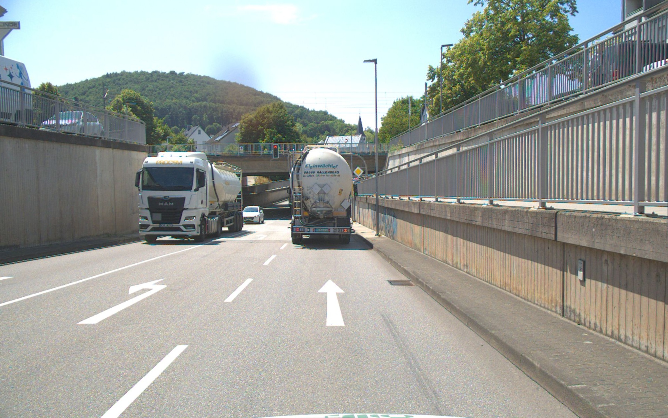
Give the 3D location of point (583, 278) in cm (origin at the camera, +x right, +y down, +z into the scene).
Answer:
(287, 82, 659)

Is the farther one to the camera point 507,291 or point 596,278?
point 507,291

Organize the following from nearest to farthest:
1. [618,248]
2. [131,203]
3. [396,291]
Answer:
[618,248] < [396,291] < [131,203]

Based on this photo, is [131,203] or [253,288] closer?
[253,288]

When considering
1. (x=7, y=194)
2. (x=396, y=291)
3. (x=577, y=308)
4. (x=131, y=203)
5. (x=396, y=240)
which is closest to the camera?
(x=577, y=308)

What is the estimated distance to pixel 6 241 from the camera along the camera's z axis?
17.0m

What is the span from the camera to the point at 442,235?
1421 cm

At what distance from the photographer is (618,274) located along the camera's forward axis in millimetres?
5832

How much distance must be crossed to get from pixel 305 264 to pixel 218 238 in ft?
44.9

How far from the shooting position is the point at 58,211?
20.3m

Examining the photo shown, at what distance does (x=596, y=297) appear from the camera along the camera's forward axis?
6306 millimetres

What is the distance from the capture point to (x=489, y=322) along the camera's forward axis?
690cm

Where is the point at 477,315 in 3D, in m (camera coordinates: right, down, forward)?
(1.81, 1.38, 7.38)

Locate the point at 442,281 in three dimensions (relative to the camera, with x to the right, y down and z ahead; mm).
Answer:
(1936, 1358, 10534)

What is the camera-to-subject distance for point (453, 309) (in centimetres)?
852

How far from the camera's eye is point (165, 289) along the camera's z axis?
10.5 m

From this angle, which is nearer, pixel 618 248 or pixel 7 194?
pixel 618 248

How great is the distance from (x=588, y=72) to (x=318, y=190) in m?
10.5

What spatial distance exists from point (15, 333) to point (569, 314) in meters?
6.80

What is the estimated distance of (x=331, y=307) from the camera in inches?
346

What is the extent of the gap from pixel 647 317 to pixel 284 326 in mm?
4152

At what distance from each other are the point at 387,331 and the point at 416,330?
414 millimetres

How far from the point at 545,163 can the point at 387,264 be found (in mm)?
8034
